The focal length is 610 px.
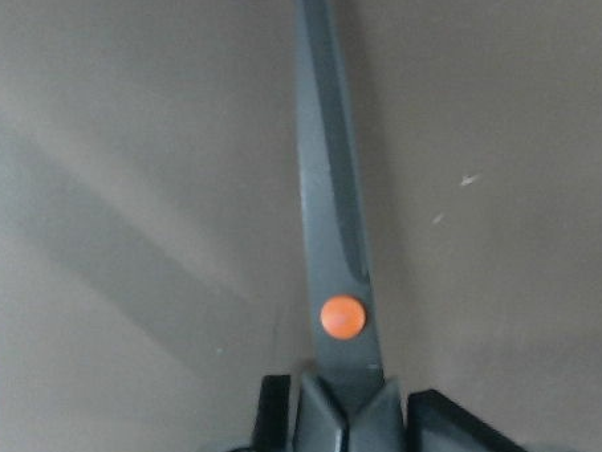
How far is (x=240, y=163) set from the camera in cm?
14.3

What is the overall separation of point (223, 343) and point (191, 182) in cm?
3.9

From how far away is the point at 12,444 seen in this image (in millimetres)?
157

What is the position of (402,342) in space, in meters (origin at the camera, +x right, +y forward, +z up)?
(0.023, 0.140, -0.027)

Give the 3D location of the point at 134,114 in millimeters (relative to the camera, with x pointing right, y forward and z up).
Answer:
(-39, 146, 26)

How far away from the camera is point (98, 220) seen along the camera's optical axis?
0.15 metres

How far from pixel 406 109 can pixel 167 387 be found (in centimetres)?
8.7

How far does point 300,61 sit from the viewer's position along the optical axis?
135 millimetres

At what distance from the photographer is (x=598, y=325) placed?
13.4 cm

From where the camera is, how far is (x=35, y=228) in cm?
15.2

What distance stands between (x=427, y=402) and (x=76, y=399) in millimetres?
87

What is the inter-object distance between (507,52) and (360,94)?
3.2 centimetres

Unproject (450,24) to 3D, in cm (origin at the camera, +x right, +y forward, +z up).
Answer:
(3.2, 13.3, 4.3)

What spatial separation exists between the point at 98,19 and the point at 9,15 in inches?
0.87

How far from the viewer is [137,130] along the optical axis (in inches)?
5.75

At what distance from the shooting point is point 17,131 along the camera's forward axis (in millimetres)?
150

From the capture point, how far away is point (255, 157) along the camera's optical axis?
0.14 metres

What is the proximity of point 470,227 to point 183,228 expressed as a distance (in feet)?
0.22
